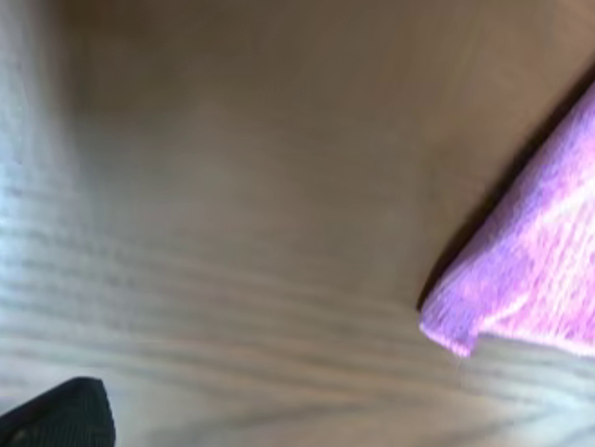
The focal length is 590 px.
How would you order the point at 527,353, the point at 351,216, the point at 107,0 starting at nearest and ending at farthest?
the point at 107,0 → the point at 351,216 → the point at 527,353

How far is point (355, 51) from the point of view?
17.8 centimetres

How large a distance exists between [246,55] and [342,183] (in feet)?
0.172

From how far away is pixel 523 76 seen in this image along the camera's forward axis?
0.202 m

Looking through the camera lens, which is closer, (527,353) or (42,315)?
(42,315)

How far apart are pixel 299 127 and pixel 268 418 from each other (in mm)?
111

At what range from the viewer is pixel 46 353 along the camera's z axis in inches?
7.29

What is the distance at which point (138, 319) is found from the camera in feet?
0.625

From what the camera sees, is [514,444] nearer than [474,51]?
No

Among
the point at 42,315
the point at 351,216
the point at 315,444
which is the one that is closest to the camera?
the point at 42,315

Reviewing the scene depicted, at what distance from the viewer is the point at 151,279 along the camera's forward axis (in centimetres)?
18.7

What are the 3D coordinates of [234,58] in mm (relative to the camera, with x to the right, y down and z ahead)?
(-17, -47, 168)

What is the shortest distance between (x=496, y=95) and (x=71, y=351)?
162mm

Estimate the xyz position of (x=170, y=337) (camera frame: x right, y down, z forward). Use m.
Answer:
(-0.040, 0.036, 0.197)

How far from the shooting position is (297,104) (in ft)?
0.588

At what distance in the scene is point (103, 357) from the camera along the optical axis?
19.2 cm

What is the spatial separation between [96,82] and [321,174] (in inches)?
2.79

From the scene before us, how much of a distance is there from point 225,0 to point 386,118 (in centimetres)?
6.3

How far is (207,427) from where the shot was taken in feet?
0.708

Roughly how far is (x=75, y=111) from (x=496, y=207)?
5.88 inches

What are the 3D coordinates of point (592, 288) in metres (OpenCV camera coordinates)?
(0.135, 0.030, 0.255)

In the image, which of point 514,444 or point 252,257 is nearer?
point 252,257

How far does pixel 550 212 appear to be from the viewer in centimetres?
22.2
